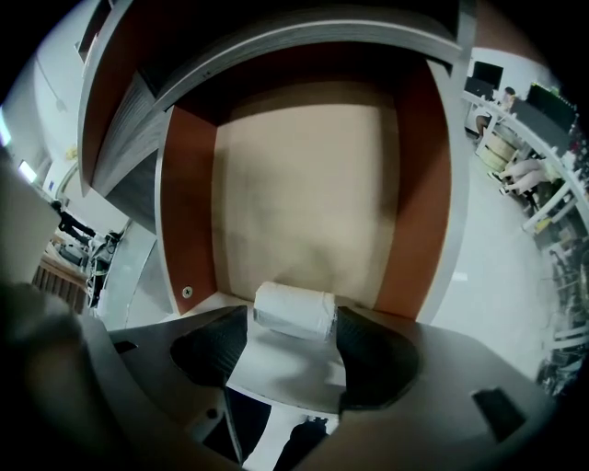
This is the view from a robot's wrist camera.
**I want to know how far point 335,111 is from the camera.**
Approximately 8.3 cm

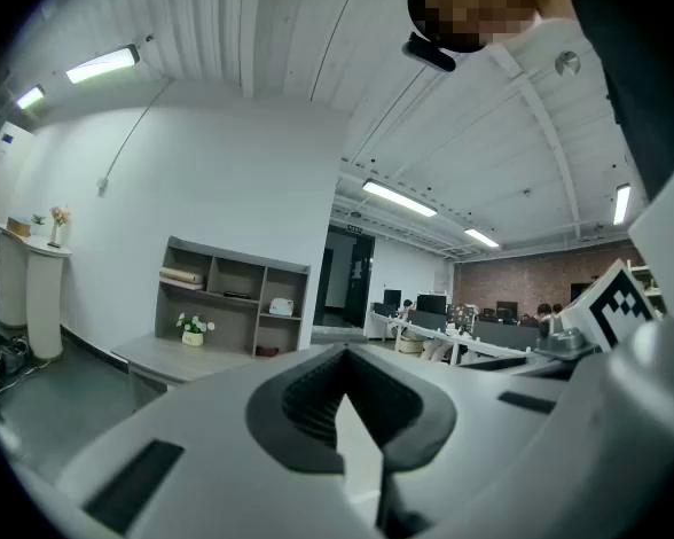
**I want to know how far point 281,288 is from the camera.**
Approximately 106.7 cm

